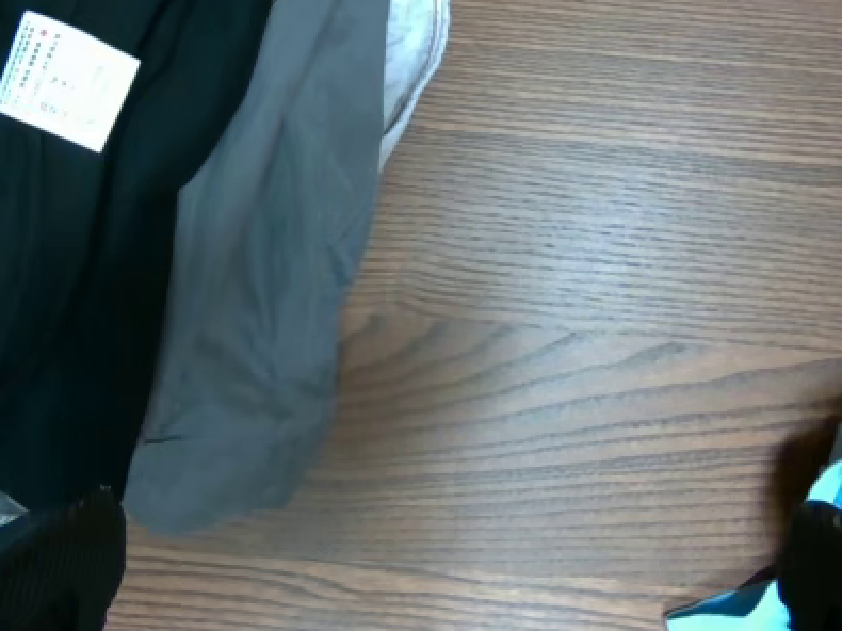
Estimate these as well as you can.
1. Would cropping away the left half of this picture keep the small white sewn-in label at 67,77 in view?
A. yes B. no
B
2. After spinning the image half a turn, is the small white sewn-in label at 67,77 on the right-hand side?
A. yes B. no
A
